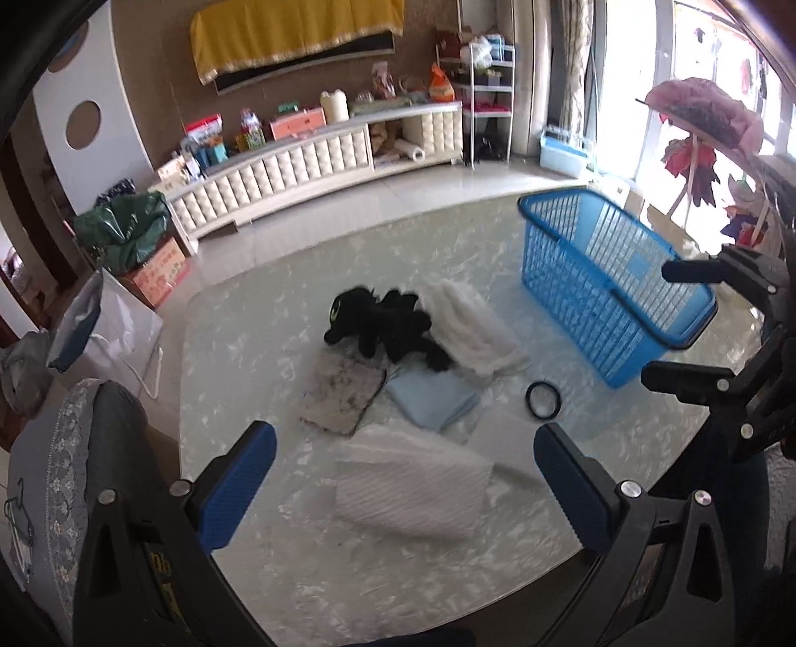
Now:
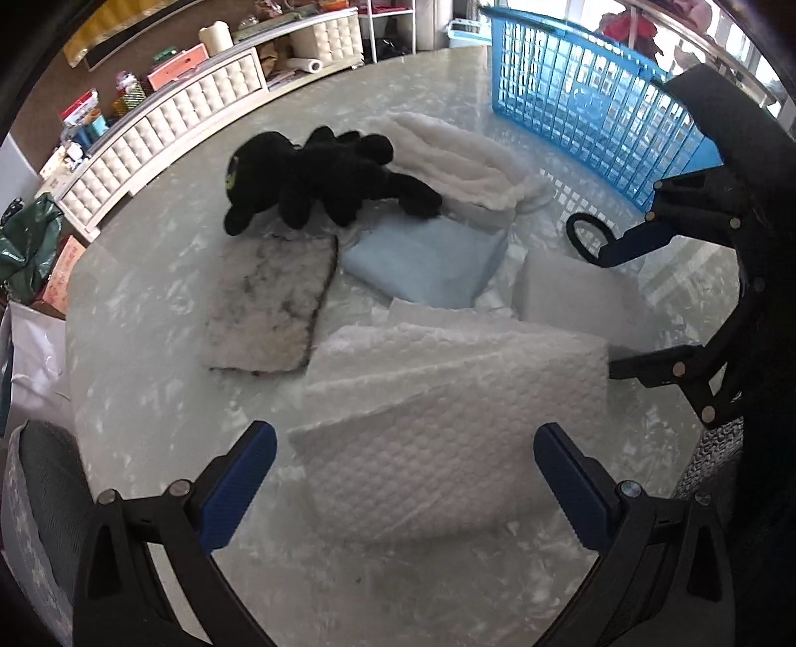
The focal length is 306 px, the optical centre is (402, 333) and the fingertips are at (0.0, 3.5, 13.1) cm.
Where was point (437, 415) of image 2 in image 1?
[399, 472]
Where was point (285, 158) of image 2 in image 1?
[367, 314]
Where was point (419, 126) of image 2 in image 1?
[456, 300]
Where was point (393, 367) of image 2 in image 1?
[387, 447]
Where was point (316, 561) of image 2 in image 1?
[321, 528]
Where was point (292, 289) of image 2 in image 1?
[355, 392]
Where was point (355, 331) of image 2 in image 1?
[376, 427]
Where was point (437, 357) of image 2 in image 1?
[408, 448]
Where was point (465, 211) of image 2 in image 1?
[464, 371]
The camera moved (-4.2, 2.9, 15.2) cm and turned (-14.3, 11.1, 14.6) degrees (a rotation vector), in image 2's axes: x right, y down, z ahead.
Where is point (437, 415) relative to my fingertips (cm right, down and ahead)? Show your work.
Same point in image 1: (399, 472)
Lens distortion: small
With the camera's turn undone = (399, 472) rotated by (14.3, -11.1, -14.6) degrees = (366, 393)
Parallax in x = 366 - 437 = -71 px
Pixels from centre = 366 - 402 = -36 px
Depth = (focal length * move right - pixels from centre * move ahead) / parallax = (306 * (-4.2) - (-36) * 15.2) / (-71) = (-1285.2 - (-547.2)) / (-71) = -738 / (-71) = 10.4 cm
Right of the camera = (x - centre x) * depth / focal length = (437 - 402) * 10.4 / 306 = 1.2 cm
Down from the camera = (y - centre y) * depth / focal length = (415 - 333) * 10.4 / 306 = 2.8 cm
From the fingertips = (right, down, depth) - fingertips = (1.2, 2.8, 10.4) - (0.0, 3.5, 13.1) = (1.2, -0.7, -2.7) cm
If I closed now, would that point be between the fingertips? maybe
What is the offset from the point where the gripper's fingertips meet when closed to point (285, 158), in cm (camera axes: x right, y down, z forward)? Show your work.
Same point in image 1: (367, 314)
Lens distortion: too large to triangulate
Depth: about 16.5 cm
Right of the camera: about -7.6 cm
Down from the camera: about -11.4 cm
From the fingertips = (right, down, depth) - fingertips = (-7.6, -11.4, 16.5) - (0.0, 3.5, 13.1) = (-7.6, -14.9, 3.4) cm
If I closed now, would that point be between the fingertips? no
